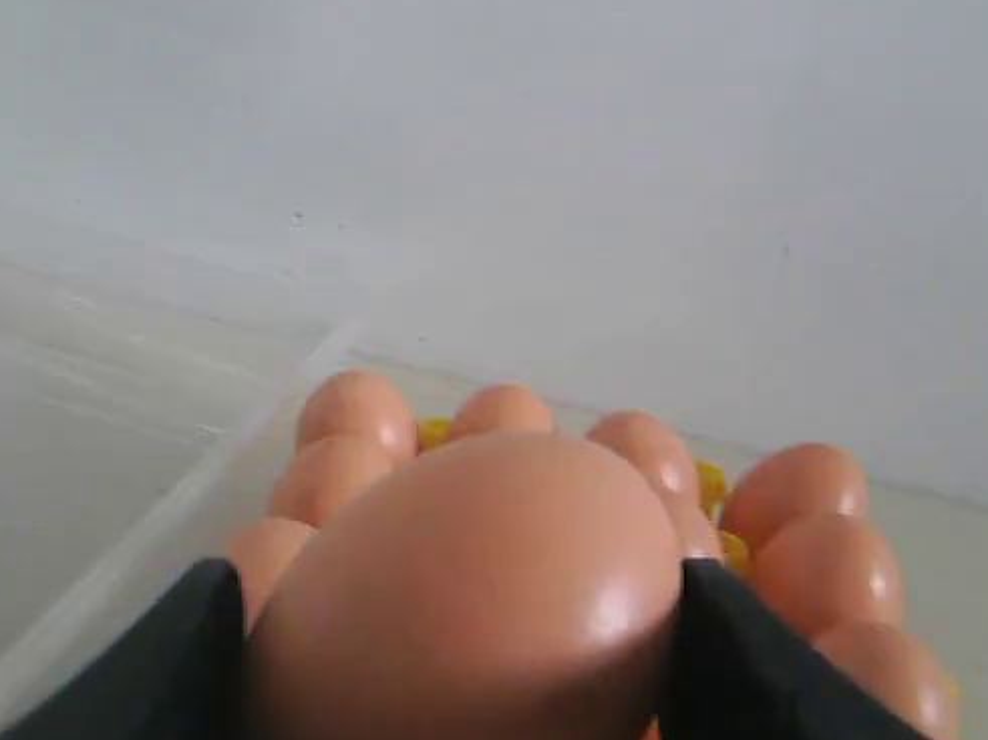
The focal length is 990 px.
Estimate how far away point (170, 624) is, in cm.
9.6
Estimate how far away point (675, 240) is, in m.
0.44
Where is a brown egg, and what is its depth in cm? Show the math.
Location: (459, 648)
Endpoints: (248, 642), (657, 680)
Apparent size = √((657 - 248)² + (680 - 642)²) = 411 px
Actual size ≈ 4.2 cm
Depth = focal length × actual size / apparent size = 990 × 4.2 / 411 = 10.1 cm
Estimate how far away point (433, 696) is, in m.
0.09
